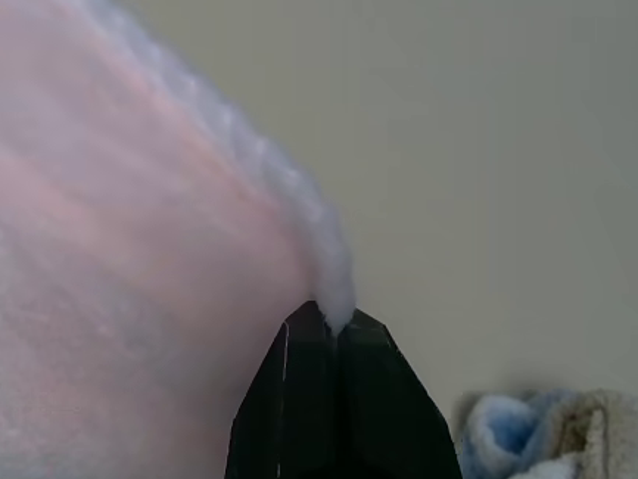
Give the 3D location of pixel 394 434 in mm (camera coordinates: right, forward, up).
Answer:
(11, 86, -29)

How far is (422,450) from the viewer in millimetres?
83

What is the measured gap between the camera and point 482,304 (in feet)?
0.76

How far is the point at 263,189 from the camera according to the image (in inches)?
6.01

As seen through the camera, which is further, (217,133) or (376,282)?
(376,282)

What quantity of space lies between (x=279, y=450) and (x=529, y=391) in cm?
17.8

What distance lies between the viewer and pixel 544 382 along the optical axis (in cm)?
23.7

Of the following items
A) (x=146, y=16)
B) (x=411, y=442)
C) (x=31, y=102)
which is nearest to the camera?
(x=411, y=442)

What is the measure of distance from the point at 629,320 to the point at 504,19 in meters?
0.15

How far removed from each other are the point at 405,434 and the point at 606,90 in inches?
10.67

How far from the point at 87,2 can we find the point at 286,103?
3.11 inches

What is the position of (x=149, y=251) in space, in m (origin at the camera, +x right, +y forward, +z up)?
(-0.042, 0.140, -0.003)

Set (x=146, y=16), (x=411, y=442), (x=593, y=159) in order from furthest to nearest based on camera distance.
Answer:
(x=593, y=159) > (x=146, y=16) > (x=411, y=442)

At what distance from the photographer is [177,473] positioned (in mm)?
134

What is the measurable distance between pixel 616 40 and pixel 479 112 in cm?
11.5

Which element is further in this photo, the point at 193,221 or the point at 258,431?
the point at 193,221

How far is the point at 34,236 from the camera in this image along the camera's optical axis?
0.13m

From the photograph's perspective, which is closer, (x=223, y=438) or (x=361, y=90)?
(x=223, y=438)

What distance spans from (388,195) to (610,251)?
0.12 meters

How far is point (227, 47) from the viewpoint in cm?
20.5

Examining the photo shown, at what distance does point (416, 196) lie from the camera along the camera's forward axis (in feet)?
0.75

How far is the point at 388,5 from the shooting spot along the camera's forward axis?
0.25m

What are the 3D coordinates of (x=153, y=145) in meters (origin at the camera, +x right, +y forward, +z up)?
(-0.042, 0.145, 0.024)
